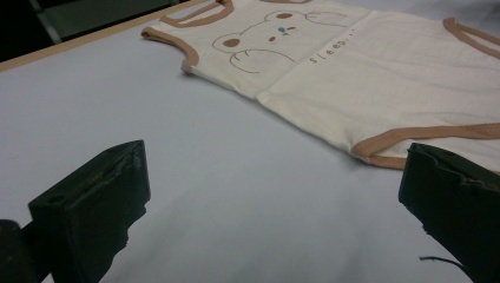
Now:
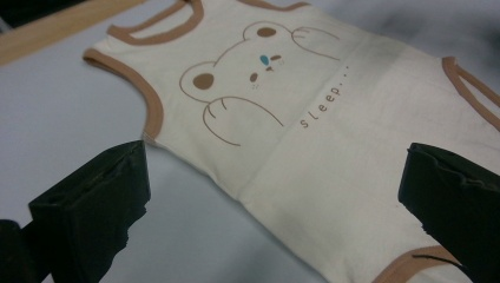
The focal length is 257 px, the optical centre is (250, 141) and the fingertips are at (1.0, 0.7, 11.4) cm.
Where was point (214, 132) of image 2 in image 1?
[237, 67]
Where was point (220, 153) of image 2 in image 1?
[242, 76]
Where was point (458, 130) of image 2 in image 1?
[458, 60]
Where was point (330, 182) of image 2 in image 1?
[335, 89]
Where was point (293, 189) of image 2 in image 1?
[301, 93]
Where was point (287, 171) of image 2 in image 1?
[297, 84]
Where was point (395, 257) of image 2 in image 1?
[390, 129]
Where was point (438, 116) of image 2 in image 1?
[438, 53]
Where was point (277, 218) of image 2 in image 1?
[286, 107]
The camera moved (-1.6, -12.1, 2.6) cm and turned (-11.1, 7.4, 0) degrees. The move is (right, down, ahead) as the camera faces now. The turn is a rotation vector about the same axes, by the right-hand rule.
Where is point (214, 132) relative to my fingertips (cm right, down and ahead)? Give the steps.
Same point in image 1: (237, 67)
Lens distortion: small
With the camera's turn undone = (237, 67) rotated by (11.1, -7.4, 0) degrees = (201, 7)
Parallax in y = 7 - 132 = -125 px
Pixels from centre = 7 - 141 = -134 px
Depth = (focal length * move down - pixels from centre * move ahead) / parallax = (257 * (-12.1) - (-134) * 2.6) / (-125) = (-3109.7 - (-348.4)) / (-125) = -2761.3 / (-125) = 22.1 cm
Right of the camera = (x - centre x) * depth / focal length = (214 - 250) * 22.1 / 257 = -3.1 cm
Down from the camera = (y - centre y) * depth / focal length = (132 - 141) * 22.1 / 257 = -0.8 cm
From the fingertips = (right, down, depth) - fingertips = (-3.1, -0.8, 22.1) - (1.0, 0.7, 11.4) = (-4.1, -1.5, 10.7) cm
Would closing now pinch that exact spot? no
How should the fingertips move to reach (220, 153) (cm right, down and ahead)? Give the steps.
Same point in image 1: (242, 76)
Lens distortion: small
With the camera's turn undone = (242, 76) rotated by (11.1, -7.4, 0) degrees = (207, 18)
Parallax in y = 18 - 153 = -135 px
Pixels from centre = 18 - 141 = -123 px
Depth = (focal length * move down - pixels from centre * move ahead) / parallax = (257 * (-12.1) - (-123) * 2.6) / (-135) = (-3109.7 - (-319.8)) / (-135) = -2789.9 / (-135) = 20.7 cm
Right of the camera = (x - centre x) * depth / focal length = (220 - 250) * 20.7 / 257 = -2.4 cm
Down from the camera = (y - centre y) * depth / focal length = (153 - 141) * 20.7 / 257 = 1.0 cm
From the fingertips = (right, down, depth) - fingertips = (-2.4, 1.0, 20.7) - (1.0, 0.7, 11.4) = (-3.4, 0.3, 9.3) cm
Would closing now pinch that exact spot? no
